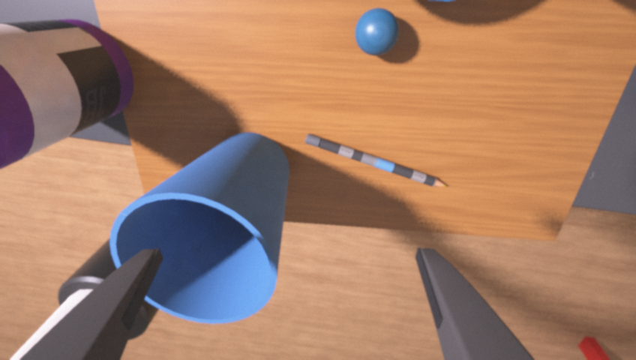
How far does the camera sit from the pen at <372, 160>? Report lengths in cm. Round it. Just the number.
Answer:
24
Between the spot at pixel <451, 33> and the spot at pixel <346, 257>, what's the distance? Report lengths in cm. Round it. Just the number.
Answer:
107
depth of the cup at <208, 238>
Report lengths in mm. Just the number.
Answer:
222
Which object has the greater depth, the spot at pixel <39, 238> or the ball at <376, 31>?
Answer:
spot at pixel <39, 238>
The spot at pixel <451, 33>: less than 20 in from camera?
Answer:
yes
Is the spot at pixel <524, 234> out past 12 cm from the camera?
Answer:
yes
